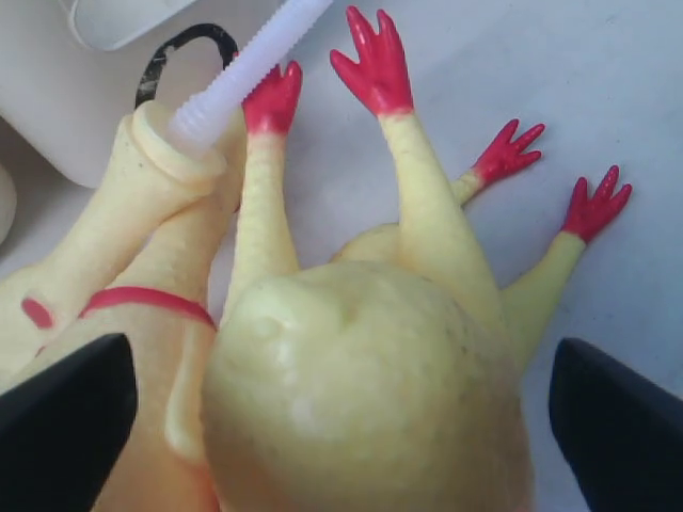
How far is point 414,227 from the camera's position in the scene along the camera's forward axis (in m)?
0.165

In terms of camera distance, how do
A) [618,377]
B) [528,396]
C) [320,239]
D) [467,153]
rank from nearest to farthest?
[618,377], [528,396], [320,239], [467,153]

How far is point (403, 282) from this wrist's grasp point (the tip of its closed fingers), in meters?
0.024

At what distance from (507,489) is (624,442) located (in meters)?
0.037

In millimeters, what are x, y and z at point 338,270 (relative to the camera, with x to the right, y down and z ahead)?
(0, 9, 119)

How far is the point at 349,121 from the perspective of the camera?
32.1cm

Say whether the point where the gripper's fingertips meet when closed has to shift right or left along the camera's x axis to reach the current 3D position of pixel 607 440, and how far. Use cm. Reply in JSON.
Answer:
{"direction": "right", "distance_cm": 4.4}

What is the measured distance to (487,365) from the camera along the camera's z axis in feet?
0.388

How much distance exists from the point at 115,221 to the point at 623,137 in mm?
266

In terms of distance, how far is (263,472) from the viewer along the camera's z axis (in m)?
0.107

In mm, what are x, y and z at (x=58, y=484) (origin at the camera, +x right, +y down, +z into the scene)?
(-45, 40, 84)

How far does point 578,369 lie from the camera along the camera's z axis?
0.101 metres

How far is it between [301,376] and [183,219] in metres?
0.127

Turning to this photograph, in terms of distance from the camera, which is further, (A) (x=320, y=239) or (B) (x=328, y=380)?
(A) (x=320, y=239)

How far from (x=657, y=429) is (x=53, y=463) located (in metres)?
0.093

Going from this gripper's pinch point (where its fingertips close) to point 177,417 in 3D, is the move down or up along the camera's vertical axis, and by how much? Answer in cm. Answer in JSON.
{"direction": "down", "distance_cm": 1.9}

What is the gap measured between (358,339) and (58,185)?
27.3 centimetres

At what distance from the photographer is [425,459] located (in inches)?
3.92

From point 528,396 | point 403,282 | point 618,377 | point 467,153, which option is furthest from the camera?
point 467,153

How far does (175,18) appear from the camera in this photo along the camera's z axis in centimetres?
23.8

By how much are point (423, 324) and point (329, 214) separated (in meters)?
0.179

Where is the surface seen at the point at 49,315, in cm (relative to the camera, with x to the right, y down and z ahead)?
(-11.8, 3.4, 21.5)

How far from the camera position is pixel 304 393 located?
0.101 metres

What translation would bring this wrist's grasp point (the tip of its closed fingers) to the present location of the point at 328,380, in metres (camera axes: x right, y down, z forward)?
(-0.004, -0.004, -0.019)

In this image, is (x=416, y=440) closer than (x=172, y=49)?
Yes

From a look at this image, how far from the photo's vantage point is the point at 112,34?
0.729ft

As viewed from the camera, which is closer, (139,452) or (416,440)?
(416,440)
